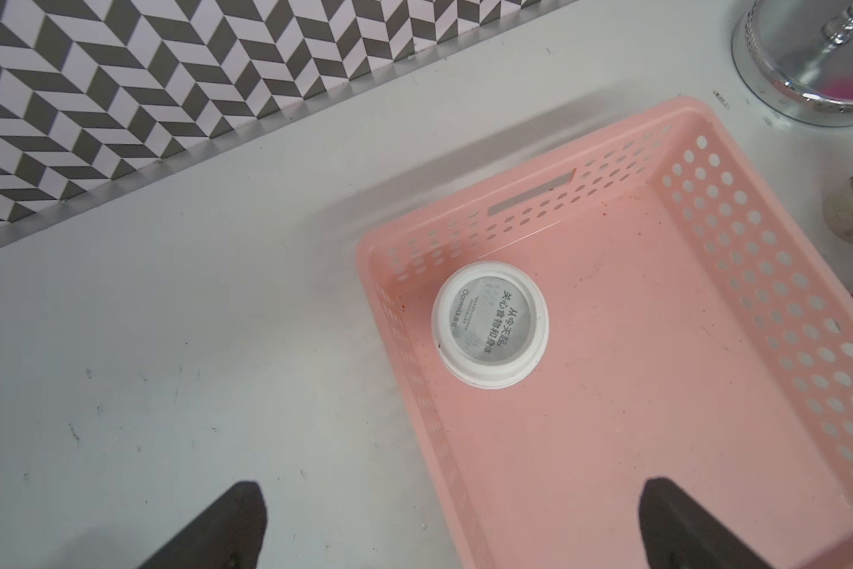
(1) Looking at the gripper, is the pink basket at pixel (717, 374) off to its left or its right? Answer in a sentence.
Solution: For alignment with the pink basket at pixel (717, 374), the direction of travel is right.
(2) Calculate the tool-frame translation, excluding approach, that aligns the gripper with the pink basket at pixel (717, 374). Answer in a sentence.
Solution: To line the gripper up with the pink basket at pixel (717, 374) in its own frame, it should move 0.213 m to the right and 0.112 m down.
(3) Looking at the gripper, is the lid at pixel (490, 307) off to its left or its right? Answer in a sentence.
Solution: For alignment with the lid at pixel (490, 307), the direction of travel is right.
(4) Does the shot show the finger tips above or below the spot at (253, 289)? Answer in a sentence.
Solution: The finger tips appear below the spot at (253, 289) in the shot.
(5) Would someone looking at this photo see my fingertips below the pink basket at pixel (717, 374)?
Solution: Yes.
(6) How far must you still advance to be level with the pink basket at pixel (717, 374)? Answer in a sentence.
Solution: The pink basket at pixel (717, 374) lies ahead of the gripper tips, along the gripper axis, by 0.164 m.
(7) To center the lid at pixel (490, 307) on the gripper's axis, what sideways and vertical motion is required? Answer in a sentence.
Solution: To center the lid at pixel (490, 307) on the tool axis, the gripper moves 0.038 m to the right and 0.045 m down.
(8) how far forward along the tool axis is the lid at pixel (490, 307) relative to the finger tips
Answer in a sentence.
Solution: The forward distance from the fingertips along the approach axis to the lid at pixel (490, 307) is 0.143 m.
